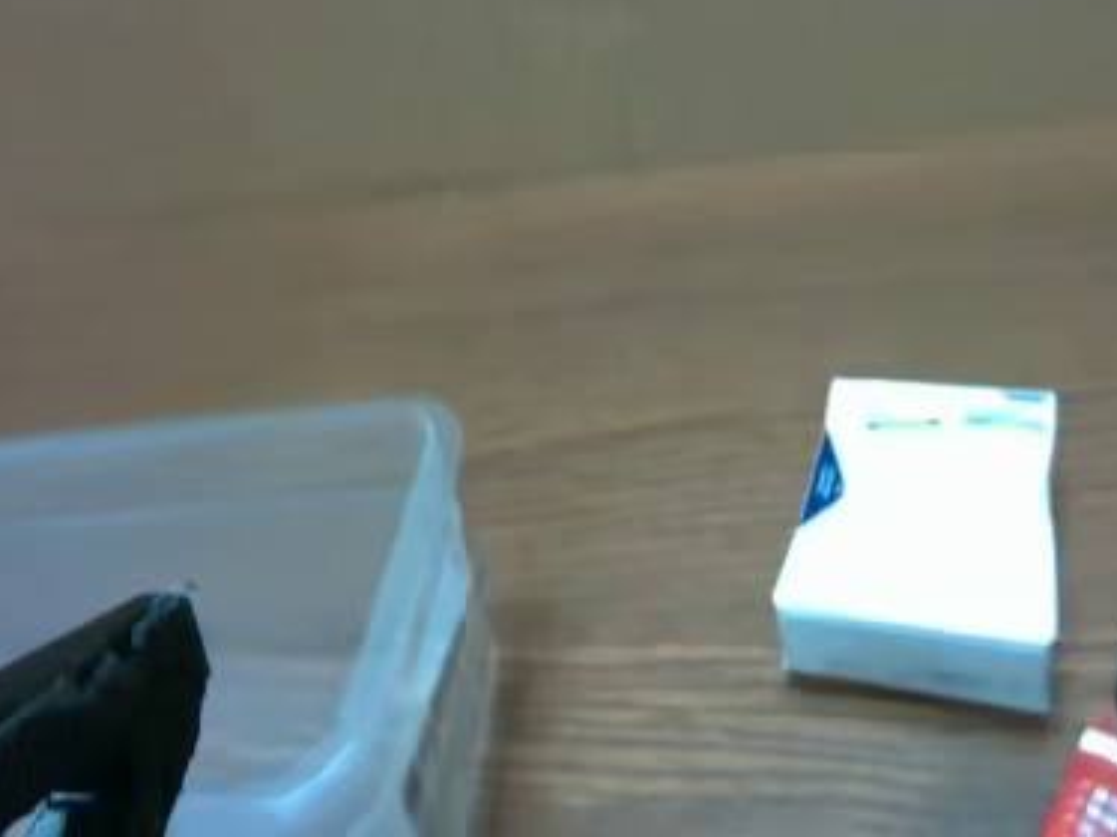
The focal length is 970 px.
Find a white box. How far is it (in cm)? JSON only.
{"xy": [918, 566], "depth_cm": 29.3}
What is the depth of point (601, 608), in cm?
34.9
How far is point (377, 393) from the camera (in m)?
0.486
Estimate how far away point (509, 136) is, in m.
0.660
